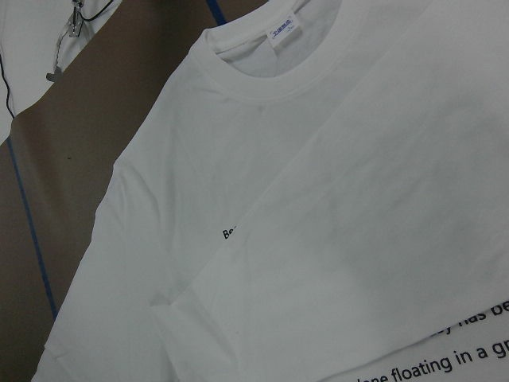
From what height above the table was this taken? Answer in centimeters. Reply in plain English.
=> The camera is at 29.7 cm.
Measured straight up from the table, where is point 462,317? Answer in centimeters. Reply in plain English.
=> Its height is 0.0 cm.
